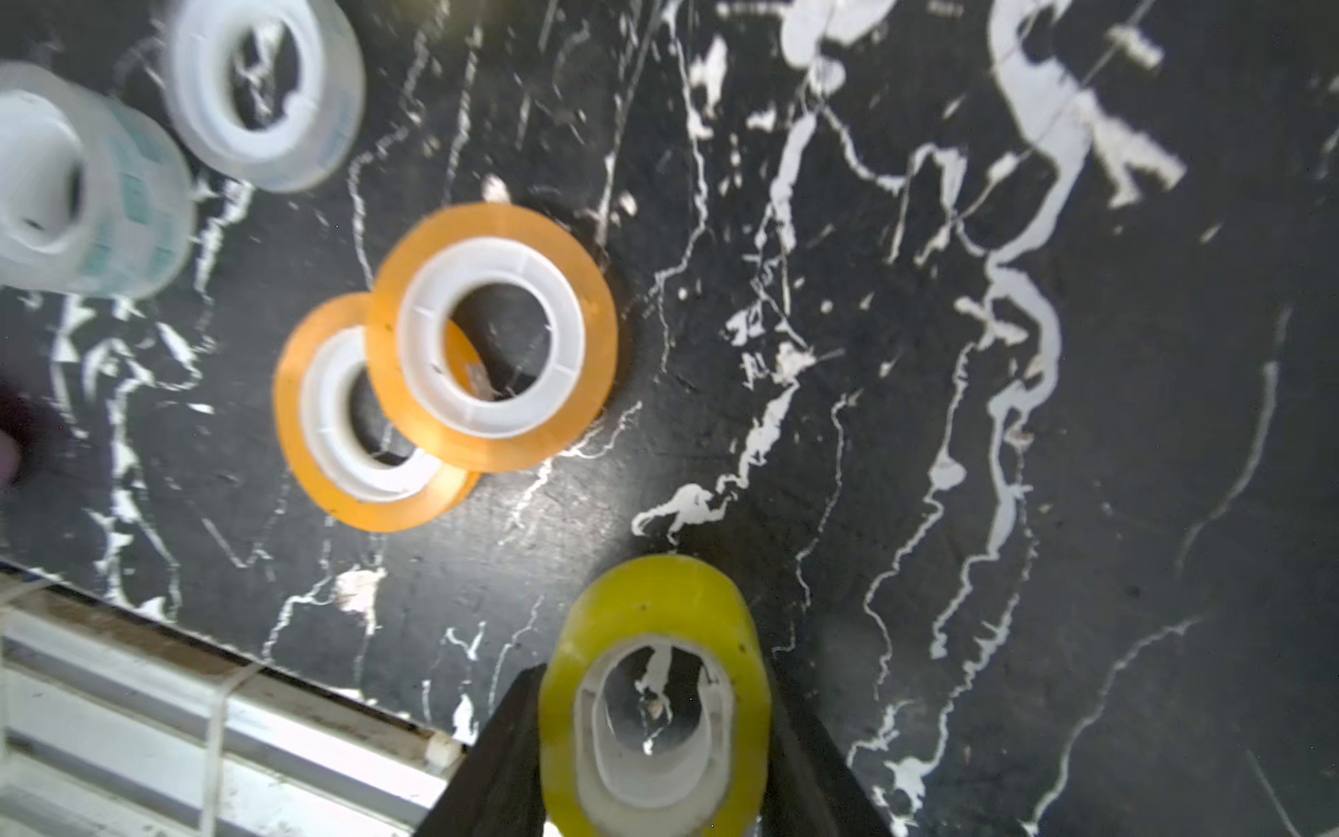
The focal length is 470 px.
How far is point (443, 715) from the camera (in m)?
0.128
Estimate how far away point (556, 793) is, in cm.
8.0
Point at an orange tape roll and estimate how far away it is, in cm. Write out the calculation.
Location: (476, 245)
Edge pixels: (366, 337), (616, 337)
Apparent size = 616 − 366 = 250 px
True size ≈ 5.3 cm
Depth = focal length × true size ÷ apparent size = 470 × 5.3 ÷ 250 = 10.0 cm
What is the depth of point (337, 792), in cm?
13.5
